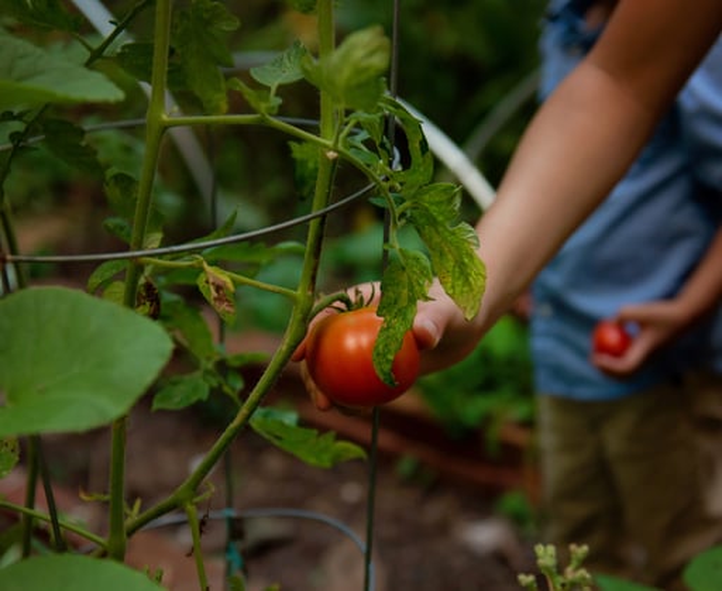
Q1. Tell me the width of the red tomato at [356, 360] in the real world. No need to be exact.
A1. about 7 centimetres

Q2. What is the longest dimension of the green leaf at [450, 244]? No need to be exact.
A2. about 8 centimetres

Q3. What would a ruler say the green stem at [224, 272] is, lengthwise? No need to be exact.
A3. about 10 centimetres

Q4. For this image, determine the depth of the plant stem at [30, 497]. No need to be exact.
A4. about 115 centimetres

